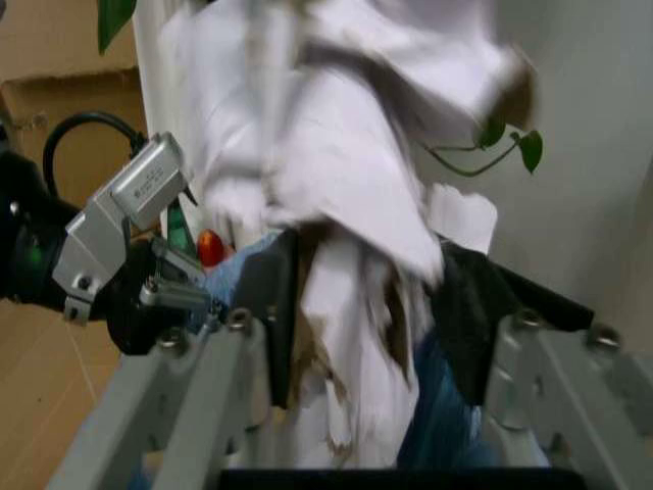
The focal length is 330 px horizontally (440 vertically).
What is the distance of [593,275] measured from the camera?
2.375 ft

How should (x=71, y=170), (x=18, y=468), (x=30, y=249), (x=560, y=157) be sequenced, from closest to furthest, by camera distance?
(x=30, y=249) < (x=18, y=468) < (x=560, y=157) < (x=71, y=170)

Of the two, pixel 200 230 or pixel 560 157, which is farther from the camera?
pixel 200 230

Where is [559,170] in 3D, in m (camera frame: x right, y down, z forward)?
(0.520, -0.129, 0.724)

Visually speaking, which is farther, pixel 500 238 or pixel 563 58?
pixel 500 238

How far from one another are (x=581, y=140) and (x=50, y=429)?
3.708ft

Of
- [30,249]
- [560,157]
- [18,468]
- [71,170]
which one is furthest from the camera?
[71,170]

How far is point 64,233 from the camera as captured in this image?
187mm

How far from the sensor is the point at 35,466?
0.56 meters

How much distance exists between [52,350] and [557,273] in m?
1.18

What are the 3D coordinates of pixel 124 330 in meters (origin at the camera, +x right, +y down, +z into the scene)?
(-0.120, 0.037, 0.198)

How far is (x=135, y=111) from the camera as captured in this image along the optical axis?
969 millimetres

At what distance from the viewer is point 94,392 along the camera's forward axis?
666mm

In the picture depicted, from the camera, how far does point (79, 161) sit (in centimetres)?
90.6

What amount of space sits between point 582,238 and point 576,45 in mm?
303

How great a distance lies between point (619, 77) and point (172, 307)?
2.683 feet

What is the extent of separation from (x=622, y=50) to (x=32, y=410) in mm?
1233

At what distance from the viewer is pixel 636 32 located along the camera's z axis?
59.0cm

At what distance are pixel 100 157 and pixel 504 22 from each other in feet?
3.54

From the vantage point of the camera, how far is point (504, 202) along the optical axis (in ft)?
2.70

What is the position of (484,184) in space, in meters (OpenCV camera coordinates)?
(0.411, -0.124, 0.846)

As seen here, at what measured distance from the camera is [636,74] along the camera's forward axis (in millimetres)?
602

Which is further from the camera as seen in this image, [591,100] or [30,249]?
[591,100]
